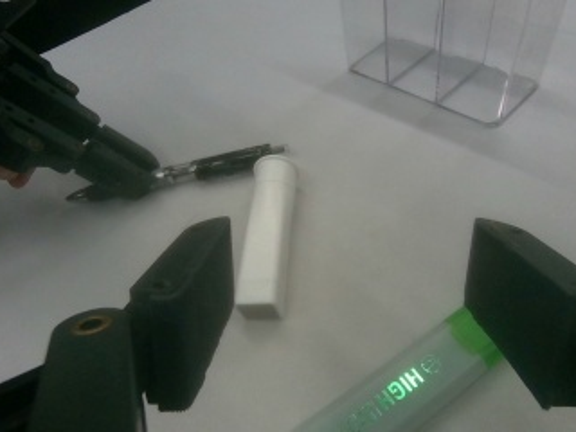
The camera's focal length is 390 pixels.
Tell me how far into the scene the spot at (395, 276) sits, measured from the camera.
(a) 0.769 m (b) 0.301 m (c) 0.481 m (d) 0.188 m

(d)

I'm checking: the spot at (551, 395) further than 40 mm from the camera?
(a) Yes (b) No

(a)

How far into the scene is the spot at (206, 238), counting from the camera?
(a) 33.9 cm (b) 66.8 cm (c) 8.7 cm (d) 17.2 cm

(c)

